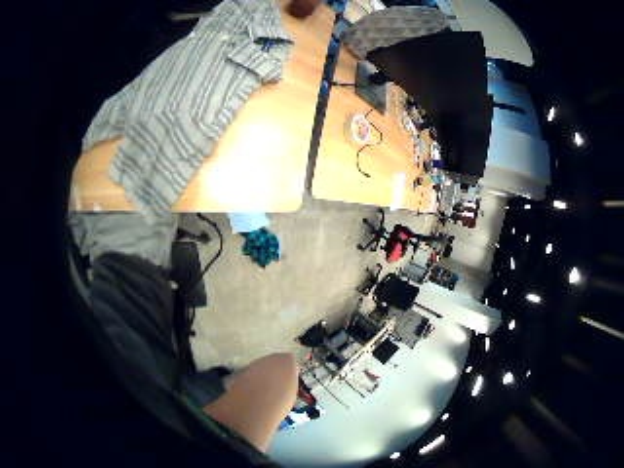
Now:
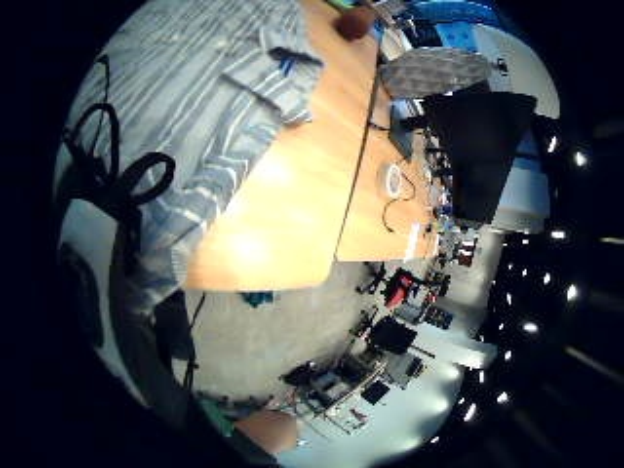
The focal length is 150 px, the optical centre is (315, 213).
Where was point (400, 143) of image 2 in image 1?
[368, 96]
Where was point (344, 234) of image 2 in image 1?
[317, 175]
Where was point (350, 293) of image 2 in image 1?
[352, 250]
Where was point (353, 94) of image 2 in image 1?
[306, 59]
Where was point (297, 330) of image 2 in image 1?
[306, 288]
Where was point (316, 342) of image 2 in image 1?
[326, 300]
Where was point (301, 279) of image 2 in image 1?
[277, 204]
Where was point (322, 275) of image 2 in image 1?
[296, 203]
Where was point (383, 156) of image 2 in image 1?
[349, 109]
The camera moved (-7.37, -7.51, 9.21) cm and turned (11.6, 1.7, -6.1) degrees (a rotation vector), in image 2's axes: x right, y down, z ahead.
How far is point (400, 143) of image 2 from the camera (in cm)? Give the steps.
Match in image 1: (368, 96)
Lens distortion: too large to triangulate
Estimated depth: about 48.1 cm
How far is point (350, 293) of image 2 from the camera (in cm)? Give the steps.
Match in image 1: (352, 250)
Lens distortion: too large to triangulate
Estimated depth: about 180.8 cm
